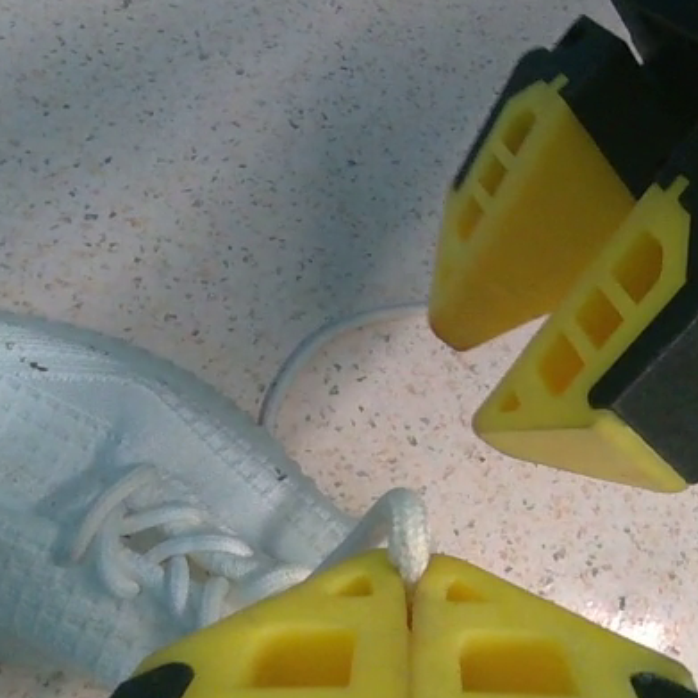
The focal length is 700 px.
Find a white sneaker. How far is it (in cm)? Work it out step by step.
Pixel: (72, 504)
Edge pixels: (73, 668), (153, 355)
Size in the image = sqrt((153 - 73)^2 + (668 - 355)^2) = 323 px
Actual size ≈ 9.0 cm
Distance = focal length * actual size / size in the image = 700 * 9.0 / 323 = 19.5 cm
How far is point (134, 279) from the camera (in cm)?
25.6
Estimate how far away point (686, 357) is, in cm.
10.8
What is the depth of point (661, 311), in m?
0.11
